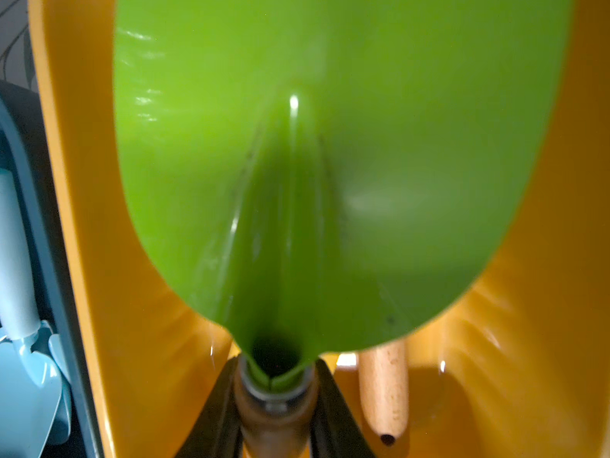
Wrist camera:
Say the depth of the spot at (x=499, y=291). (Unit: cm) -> About 12.1 centimetres
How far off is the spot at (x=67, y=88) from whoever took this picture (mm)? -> About 76 millimetres
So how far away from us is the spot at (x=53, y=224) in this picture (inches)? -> About 3.3 inches
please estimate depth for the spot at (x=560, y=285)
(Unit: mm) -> About 92 millimetres
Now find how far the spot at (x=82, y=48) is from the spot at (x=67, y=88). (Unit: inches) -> About 0.6 inches
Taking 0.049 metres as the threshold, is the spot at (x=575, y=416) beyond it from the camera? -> Yes
